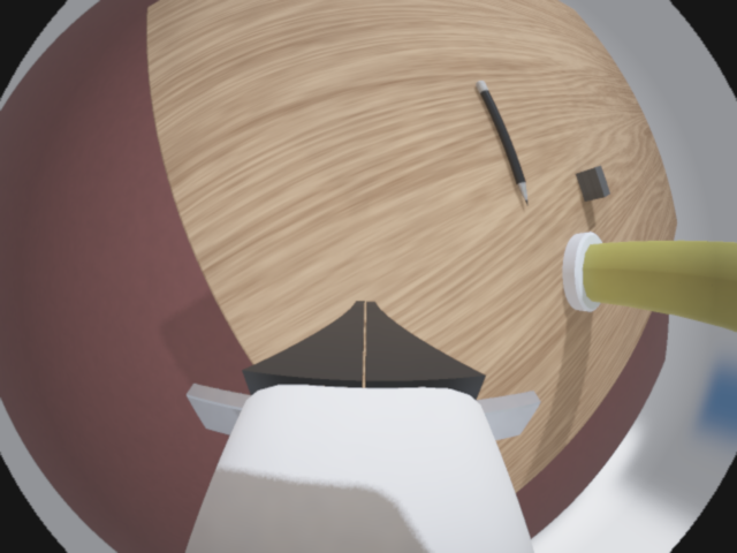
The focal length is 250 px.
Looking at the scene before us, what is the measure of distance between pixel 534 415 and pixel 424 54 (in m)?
0.403

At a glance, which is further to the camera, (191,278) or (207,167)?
(191,278)

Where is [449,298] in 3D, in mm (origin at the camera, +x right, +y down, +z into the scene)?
(62, 17, 186)

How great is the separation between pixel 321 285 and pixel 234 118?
14.7 cm

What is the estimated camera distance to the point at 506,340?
0.656 feet

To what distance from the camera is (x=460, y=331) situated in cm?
18.9

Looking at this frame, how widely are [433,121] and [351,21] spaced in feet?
0.483

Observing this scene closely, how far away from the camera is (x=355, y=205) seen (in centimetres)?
17.0

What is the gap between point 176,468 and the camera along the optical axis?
83.8 cm

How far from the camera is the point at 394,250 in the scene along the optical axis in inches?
6.95

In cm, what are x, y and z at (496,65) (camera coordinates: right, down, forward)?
(15.1, -24.9, 19.8)

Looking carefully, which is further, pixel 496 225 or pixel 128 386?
pixel 128 386

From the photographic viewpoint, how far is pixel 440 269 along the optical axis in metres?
0.184

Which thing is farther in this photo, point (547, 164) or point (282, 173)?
point (547, 164)

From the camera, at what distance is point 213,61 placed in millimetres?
140

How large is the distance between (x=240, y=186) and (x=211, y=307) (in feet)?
3.124

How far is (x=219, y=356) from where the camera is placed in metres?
0.911
